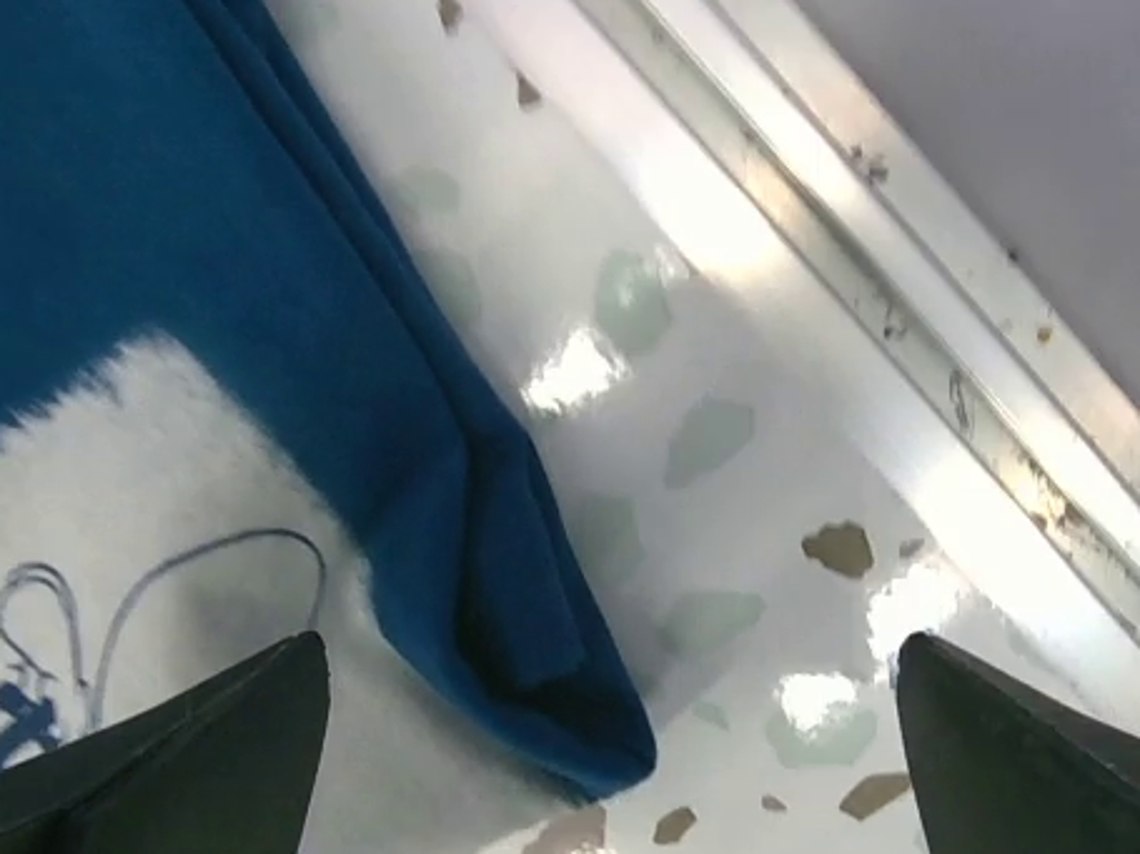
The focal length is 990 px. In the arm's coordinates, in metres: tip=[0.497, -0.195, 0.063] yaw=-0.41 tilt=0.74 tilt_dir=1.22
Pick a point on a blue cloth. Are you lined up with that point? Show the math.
Blue cloth: pixel (66, 141)
Where the gripper would land if lowered straight down: (626, 601)
Gap right in the image ≈ -0.091 m
Gap up in the image ≈ 0.083 m
Image right, in the arm's axes = (cos(yaw), sin(yaw)) = (cos(-0.41), sin(-0.41)) = (0.917, -0.399)
Image up, in the arm's axes = (-sin(yaw), cos(yaw)) = (0.399, 0.917)
Move = gap right × image right + gap up × image up = -0.091 × (0.917, -0.399) + 0.083 × (0.399, 0.917) = (-0.050, 0.112) m
Goal = tip + move = (0.497, -0.195) + (-0.050, 0.112) = (0.447, -0.083) m
Distance to move = √((-0.050)² + 0.112²) = 0.123 m
Lined up (within 0.02 m)? 0.123 ≥ 0.02, so no
